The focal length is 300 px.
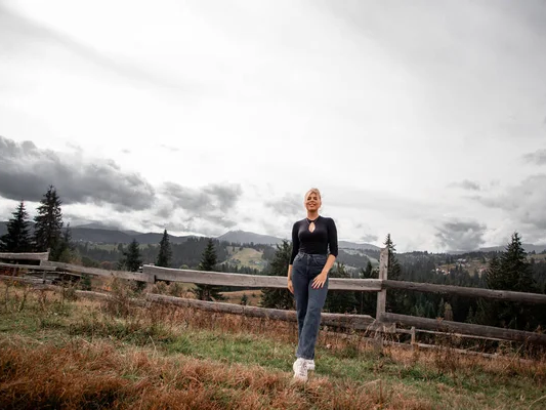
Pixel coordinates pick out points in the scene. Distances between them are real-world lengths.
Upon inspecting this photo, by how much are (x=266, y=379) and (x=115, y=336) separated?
264 centimetres

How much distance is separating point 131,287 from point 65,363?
517 centimetres

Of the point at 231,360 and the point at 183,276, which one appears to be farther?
the point at 183,276

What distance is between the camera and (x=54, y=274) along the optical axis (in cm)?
1749

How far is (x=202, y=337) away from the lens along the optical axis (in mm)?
5064

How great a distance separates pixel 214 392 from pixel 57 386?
1.10 meters

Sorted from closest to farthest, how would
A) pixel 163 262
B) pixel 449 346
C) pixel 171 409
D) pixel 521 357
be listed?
pixel 171 409 < pixel 449 346 < pixel 521 357 < pixel 163 262

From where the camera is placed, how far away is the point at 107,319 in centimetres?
503

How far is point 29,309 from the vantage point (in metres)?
5.76

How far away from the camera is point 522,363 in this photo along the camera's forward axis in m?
4.95

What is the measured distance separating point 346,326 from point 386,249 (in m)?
1.70

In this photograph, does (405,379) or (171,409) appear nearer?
(171,409)

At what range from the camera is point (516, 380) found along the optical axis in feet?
14.4

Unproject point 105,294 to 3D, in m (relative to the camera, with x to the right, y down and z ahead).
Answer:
(-4.83, 2.61, 8.92)

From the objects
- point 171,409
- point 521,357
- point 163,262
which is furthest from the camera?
point 163,262

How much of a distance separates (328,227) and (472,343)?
2575cm

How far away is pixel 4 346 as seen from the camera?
295cm

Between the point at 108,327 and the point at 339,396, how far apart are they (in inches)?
140

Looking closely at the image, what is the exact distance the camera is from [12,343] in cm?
317

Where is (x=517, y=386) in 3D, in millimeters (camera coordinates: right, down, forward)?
(3553, 2644, 4198)

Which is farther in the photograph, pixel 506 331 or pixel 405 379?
pixel 506 331

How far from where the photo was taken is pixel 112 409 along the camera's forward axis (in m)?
2.09

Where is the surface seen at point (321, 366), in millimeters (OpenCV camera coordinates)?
(709, 2356, 4342)
